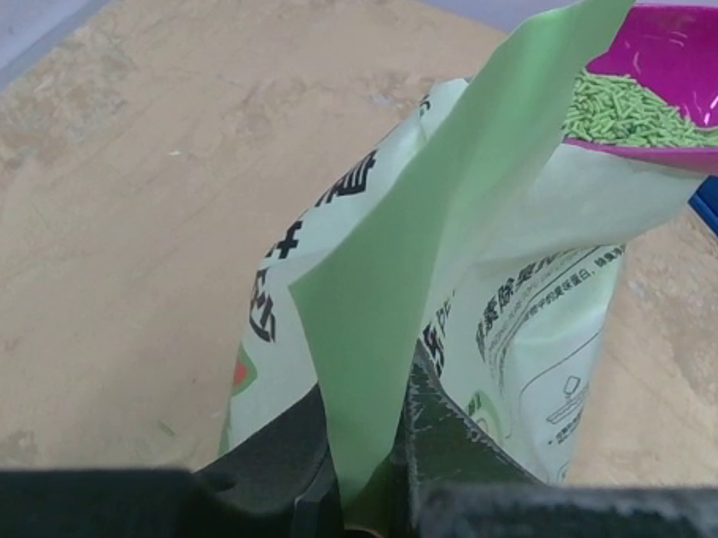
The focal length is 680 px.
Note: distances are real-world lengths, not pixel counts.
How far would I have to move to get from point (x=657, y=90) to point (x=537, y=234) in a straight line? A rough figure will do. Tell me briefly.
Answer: The Euclidean distance from point (x=657, y=90) to point (x=537, y=234) measures 82 millimetres.
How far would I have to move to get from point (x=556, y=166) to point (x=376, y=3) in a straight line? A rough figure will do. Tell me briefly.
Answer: The Euclidean distance from point (x=556, y=166) to point (x=376, y=3) measures 511 millimetres.
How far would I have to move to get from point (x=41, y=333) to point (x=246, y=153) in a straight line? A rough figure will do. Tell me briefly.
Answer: The Euclidean distance from point (x=41, y=333) to point (x=246, y=153) measures 189 millimetres.
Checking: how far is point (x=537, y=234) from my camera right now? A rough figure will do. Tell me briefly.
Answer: The depth of point (x=537, y=234) is 207 millimetres.
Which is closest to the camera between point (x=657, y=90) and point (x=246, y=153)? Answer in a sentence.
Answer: Of point (x=657, y=90) and point (x=246, y=153), the lower depth value goes to point (x=657, y=90).
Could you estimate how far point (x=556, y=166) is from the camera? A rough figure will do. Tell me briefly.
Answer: The distance between the lens and point (x=556, y=166) is 192 millimetres.
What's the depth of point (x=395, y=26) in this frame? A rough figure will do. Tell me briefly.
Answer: The range from the camera to point (x=395, y=26) is 631 millimetres.
